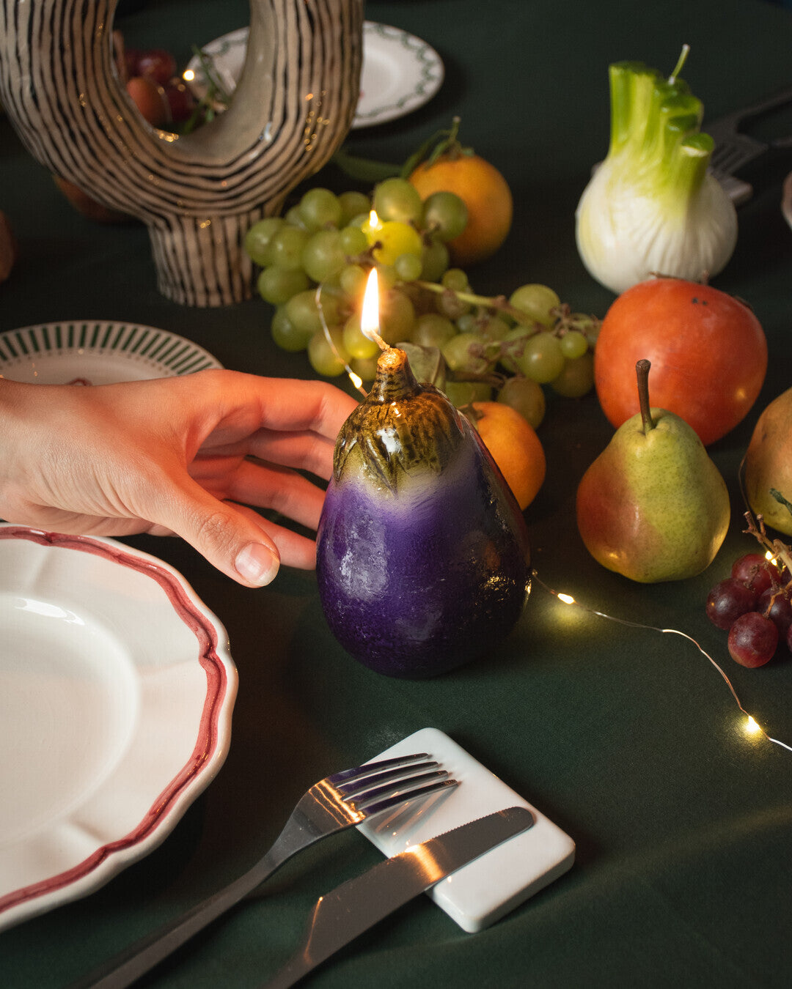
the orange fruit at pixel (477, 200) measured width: 5.9 cm
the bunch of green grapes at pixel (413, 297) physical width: 9.9 cm
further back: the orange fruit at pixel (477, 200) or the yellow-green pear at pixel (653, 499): the orange fruit
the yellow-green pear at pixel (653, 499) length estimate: 9.0 cm
